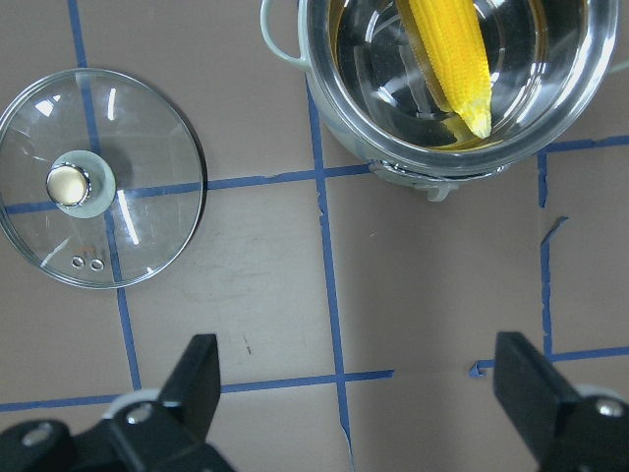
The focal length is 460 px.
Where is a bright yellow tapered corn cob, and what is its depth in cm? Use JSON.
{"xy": [448, 27], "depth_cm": 39.0}
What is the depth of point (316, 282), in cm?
51.7
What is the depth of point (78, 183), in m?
0.44
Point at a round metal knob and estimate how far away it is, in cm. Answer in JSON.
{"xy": [69, 187], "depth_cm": 44.1}
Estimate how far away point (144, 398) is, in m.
0.11
